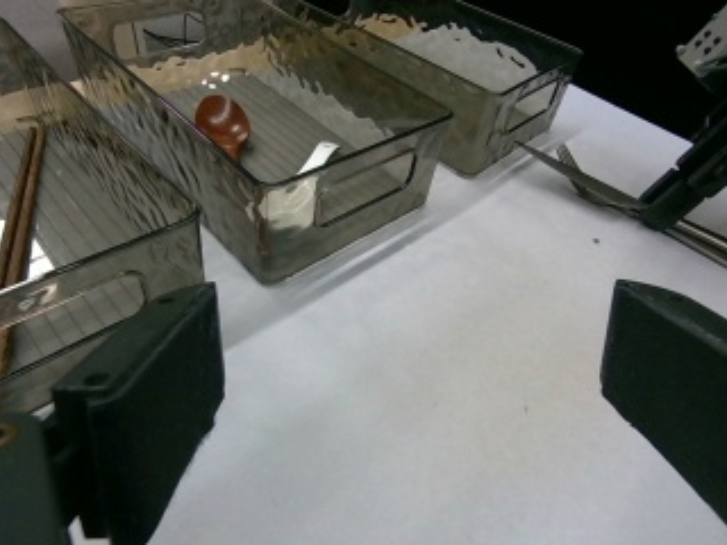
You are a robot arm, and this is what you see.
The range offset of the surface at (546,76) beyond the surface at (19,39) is 7.2 centimetres.
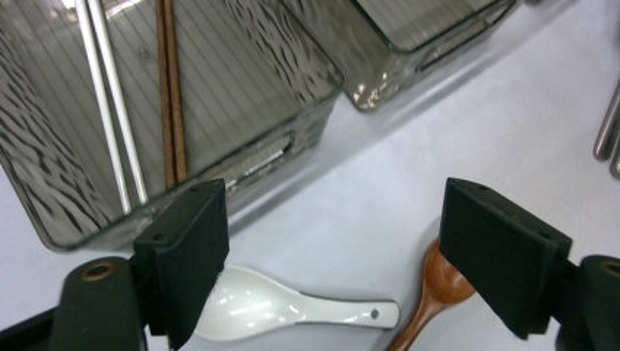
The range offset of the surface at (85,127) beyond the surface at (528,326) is 14.6 centimetres.
